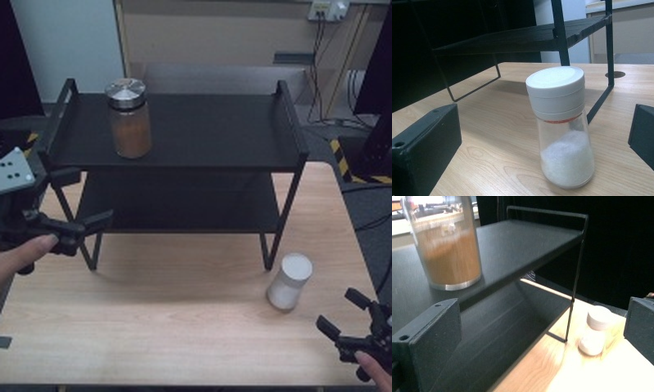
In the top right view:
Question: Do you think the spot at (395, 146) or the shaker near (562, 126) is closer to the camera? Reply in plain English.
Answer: For the spot at (395, 146) versus the shaker near (562, 126), closer to the camera is the spot at (395, 146).

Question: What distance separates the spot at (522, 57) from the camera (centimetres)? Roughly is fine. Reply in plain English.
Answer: The distance between the lens and the spot at (522, 57) is 179 centimetres.

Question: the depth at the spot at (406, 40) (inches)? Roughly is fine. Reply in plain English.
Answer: The distance between the lens and the spot at (406, 40) is 47 inches.

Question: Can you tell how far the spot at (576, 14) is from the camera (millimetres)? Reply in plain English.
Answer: The spot at (576, 14) sits 1473 millimetres from the camera.

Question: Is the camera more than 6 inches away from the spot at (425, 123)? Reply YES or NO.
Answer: NO

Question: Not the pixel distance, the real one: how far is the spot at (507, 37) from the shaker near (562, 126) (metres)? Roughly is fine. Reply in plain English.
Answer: The vector from the spot at (507, 37) to the shaker near (562, 126) has a length of 0.24 metres.

